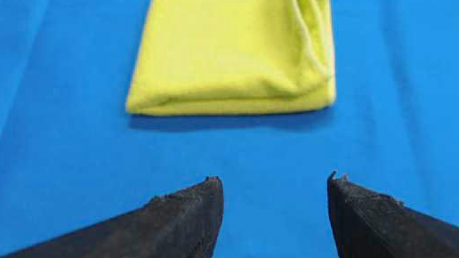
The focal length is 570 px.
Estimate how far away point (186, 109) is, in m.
0.39
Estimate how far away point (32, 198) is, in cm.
35.6
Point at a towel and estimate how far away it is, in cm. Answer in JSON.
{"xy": [237, 42], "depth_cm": 40.2}
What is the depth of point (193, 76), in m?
0.38
